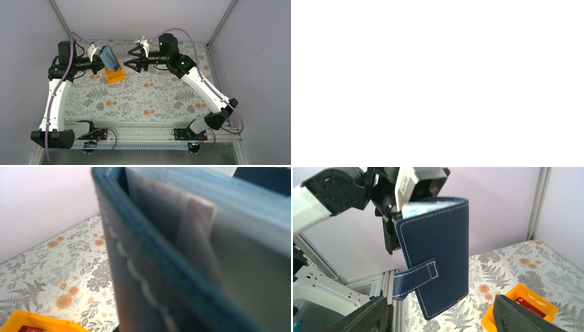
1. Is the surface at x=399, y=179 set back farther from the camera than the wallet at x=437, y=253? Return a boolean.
true
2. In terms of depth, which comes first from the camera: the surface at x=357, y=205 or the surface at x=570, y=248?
surface at x=357, y=205
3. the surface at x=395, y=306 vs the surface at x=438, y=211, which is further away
surface at x=395, y=306
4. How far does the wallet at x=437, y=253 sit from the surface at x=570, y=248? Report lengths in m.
0.702
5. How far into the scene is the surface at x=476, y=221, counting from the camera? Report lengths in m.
0.683
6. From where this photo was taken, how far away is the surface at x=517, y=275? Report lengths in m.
0.603
